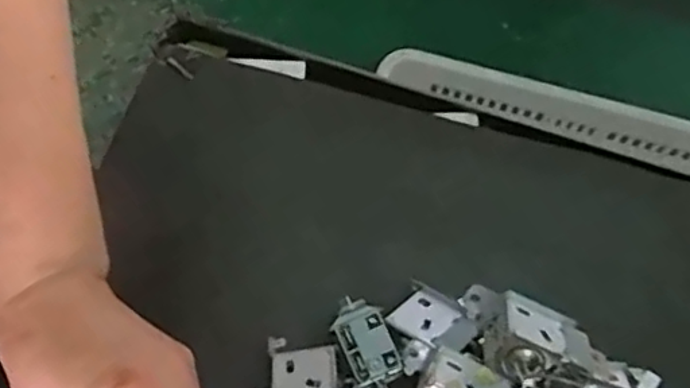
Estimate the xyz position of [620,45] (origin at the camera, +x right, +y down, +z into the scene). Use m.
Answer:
(0.475, -0.255, 1.380)

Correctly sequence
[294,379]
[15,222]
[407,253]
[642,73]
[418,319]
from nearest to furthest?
[15,222]
[294,379]
[418,319]
[407,253]
[642,73]

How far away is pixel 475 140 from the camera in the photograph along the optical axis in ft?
1.534

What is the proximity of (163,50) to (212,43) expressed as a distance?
0.031 meters

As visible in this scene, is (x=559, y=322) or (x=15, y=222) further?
(x=559, y=322)

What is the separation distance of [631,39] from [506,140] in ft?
3.366

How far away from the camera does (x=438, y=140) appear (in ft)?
1.523

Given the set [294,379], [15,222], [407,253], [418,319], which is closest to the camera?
[15,222]

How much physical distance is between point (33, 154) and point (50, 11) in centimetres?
6.2

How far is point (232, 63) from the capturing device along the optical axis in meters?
0.482

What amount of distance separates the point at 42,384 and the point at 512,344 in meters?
0.204

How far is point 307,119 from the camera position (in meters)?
0.476

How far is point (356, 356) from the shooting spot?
0.358 metres

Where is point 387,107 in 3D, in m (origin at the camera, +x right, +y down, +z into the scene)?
(0.025, -0.052, 0.470)

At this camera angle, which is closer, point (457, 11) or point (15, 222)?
point (15, 222)

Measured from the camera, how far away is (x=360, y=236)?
46.8cm

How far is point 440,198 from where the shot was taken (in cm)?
46.5

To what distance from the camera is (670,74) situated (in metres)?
1.359

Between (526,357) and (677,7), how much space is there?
49.11 inches

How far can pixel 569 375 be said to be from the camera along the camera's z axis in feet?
1.124

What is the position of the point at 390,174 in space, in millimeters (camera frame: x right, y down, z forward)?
(27, -11, 470)

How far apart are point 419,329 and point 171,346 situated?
0.129m

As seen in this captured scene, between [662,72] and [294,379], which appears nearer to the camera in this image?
[294,379]
